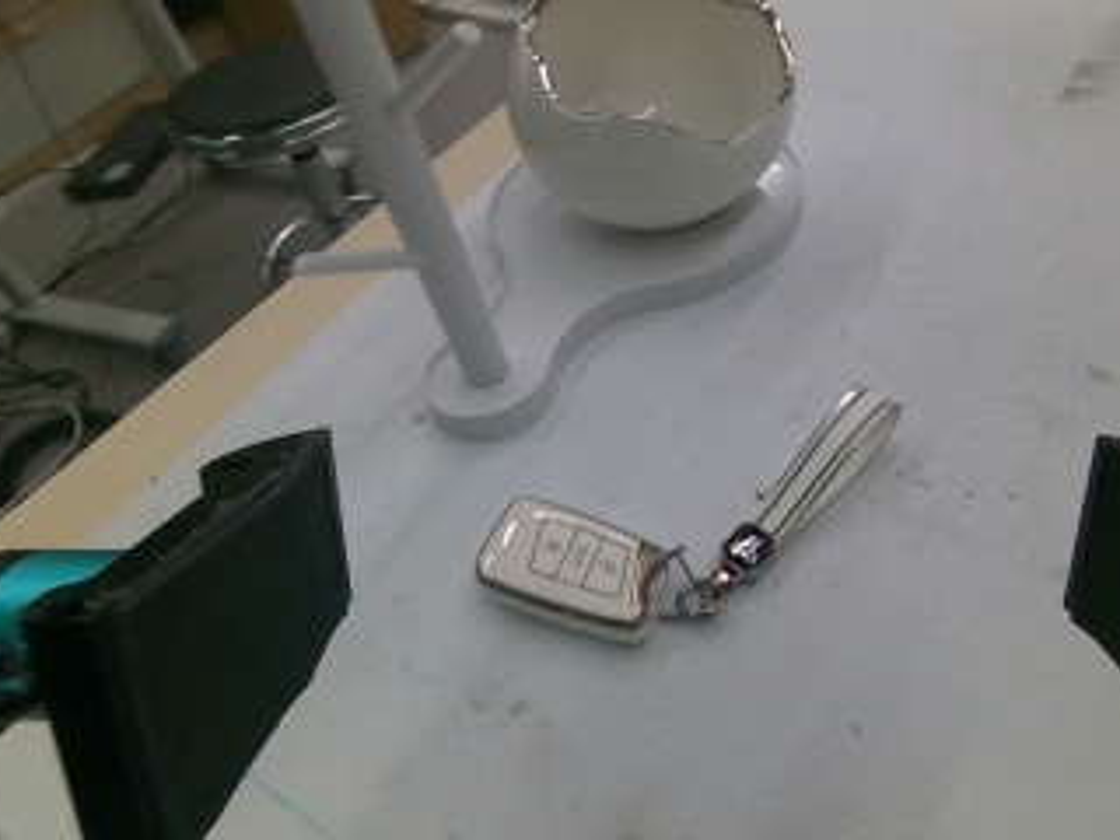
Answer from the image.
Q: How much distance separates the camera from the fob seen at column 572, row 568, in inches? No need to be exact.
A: About 10 inches.
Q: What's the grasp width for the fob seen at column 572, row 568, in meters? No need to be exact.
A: About 0.04 meters.
